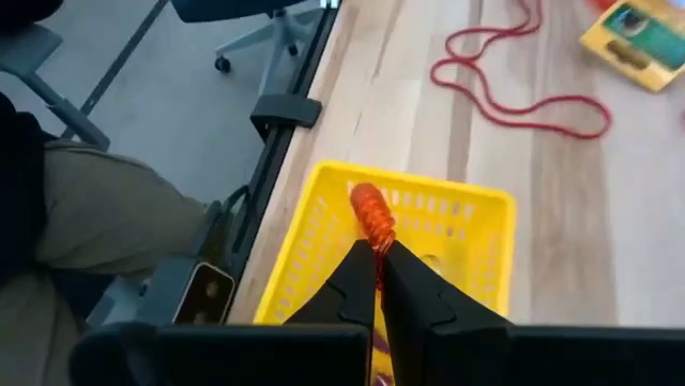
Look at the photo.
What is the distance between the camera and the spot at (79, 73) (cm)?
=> 175.4
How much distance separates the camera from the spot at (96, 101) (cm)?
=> 163.1
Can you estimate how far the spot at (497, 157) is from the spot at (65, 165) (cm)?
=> 62.1
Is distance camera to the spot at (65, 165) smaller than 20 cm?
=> No.
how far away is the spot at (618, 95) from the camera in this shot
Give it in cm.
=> 26.2
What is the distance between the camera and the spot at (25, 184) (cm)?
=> 47.9
